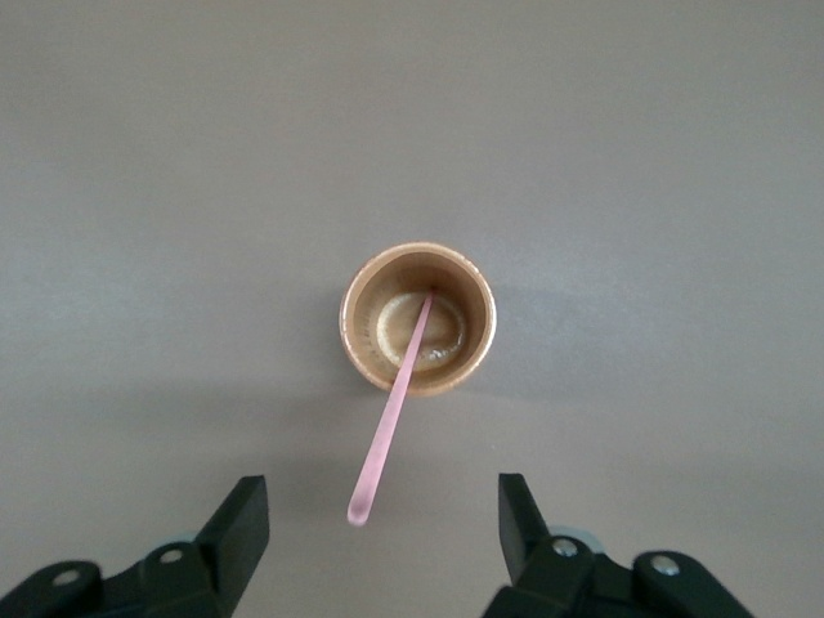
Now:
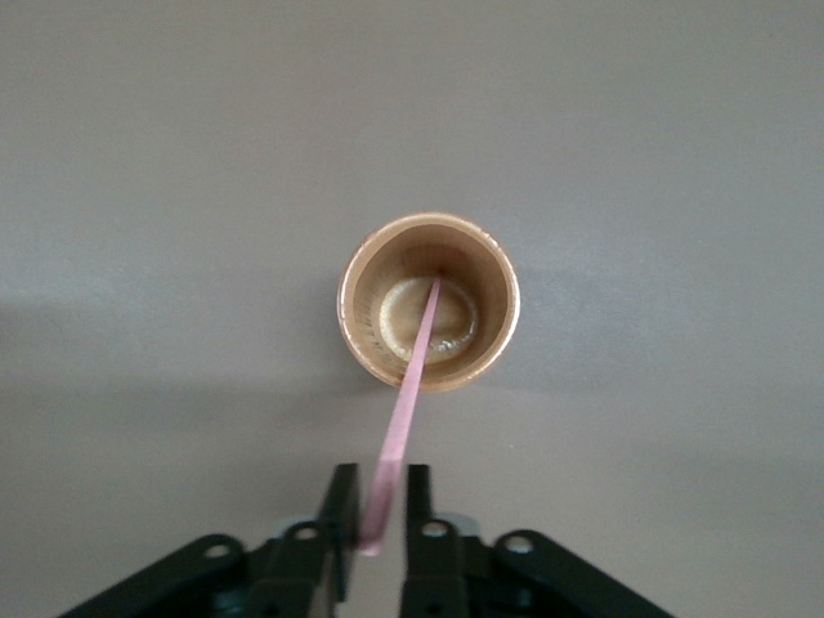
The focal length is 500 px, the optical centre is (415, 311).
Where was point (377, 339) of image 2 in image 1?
[374, 348]
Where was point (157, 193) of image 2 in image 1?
[178, 210]
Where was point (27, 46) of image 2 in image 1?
[64, 75]
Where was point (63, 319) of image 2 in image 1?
[90, 323]
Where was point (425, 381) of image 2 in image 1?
[413, 387]
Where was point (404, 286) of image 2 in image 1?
[400, 300]
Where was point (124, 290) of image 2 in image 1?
[145, 297]
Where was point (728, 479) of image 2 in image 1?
[688, 481]
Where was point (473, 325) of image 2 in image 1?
[460, 336]
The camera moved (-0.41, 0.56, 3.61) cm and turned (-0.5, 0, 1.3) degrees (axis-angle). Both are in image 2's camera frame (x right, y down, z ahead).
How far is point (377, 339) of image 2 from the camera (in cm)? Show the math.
In image 1: (374, 348)
Lens distortion: small
Corrected for the turn = (374, 348) rotated by (0.5, 0, -1.3) degrees = (375, 345)
Shift in y = 345 - 339 = 6 px, too small to triangulate
Depth: about 29.1 cm
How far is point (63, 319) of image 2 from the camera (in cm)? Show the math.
In image 1: (90, 323)
Lens distortion: small
Corrected for the turn = (90, 323) rotated by (0.5, 0, -1.3) degrees = (90, 326)
Shift in x = 90 - 63 = 27 px
Pixels from centre = 90 - 415 = -325 px
Depth = (focal length * move right - pixels from centre * move ahead) / shift = (500 * (-0.41) - (-325) * 3.61) / 27 = (-205 - (-1173.25)) / 27 = 968.25 / 27 = 35.9 cm
